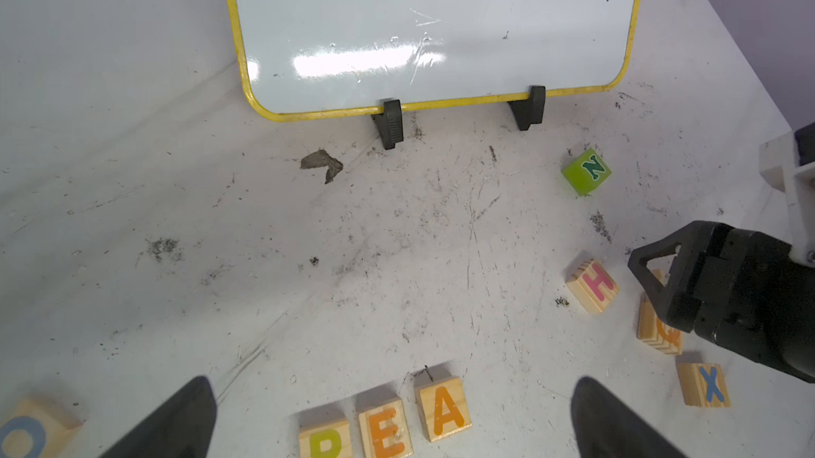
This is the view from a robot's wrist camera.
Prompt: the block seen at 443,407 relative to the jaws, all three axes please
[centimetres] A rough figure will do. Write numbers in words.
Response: right: three centimetres, then down: thirteen centimetres, then forward: nine centimetres

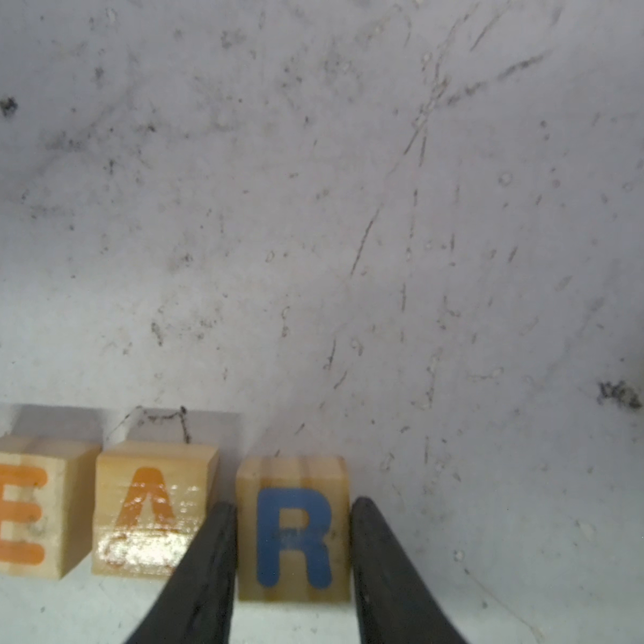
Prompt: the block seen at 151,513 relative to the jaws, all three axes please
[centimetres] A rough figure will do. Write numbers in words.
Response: left: four centimetres, then up: zero centimetres, then forward: zero centimetres

